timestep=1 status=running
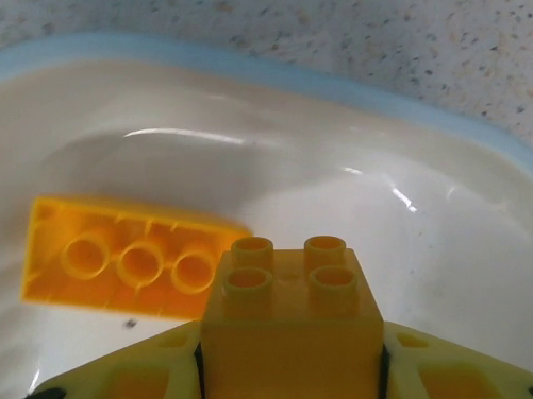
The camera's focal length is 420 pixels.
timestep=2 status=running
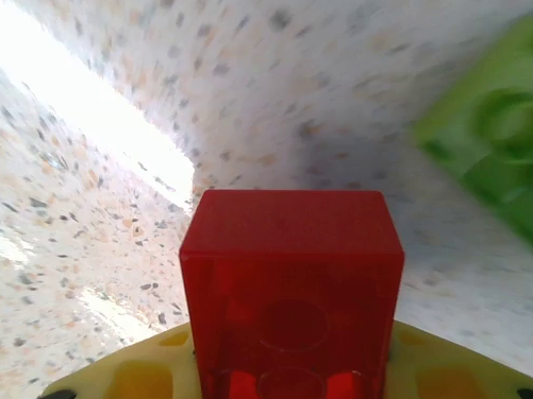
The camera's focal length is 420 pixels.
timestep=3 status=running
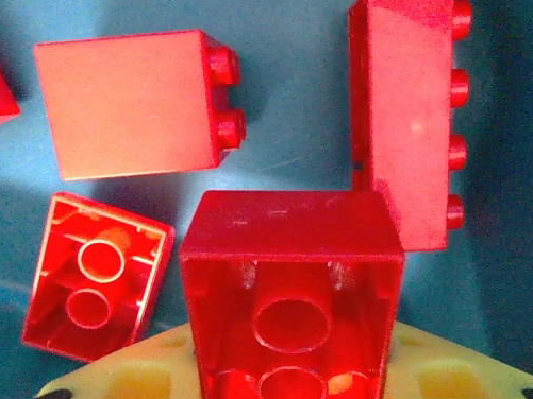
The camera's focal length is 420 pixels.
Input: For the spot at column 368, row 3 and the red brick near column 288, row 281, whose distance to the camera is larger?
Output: spot at column 368, row 3
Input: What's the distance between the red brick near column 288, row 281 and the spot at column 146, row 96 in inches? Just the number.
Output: 2.3
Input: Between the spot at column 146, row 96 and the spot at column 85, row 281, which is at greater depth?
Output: spot at column 85, row 281
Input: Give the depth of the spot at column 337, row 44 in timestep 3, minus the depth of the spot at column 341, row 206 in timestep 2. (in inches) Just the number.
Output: 2.1
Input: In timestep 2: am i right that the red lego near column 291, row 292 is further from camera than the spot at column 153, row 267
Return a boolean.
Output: false
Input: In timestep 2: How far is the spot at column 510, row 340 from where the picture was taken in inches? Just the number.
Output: 4.6
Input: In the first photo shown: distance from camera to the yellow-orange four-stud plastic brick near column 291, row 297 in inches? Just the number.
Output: 3.2
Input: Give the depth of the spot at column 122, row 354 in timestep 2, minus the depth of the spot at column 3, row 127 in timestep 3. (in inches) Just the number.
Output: -2.2
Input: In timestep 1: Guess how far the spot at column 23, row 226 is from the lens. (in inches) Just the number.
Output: 5.3
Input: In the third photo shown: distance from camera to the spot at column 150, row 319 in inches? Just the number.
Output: 5.2
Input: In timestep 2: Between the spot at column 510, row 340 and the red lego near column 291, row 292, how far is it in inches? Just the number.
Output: 3.6
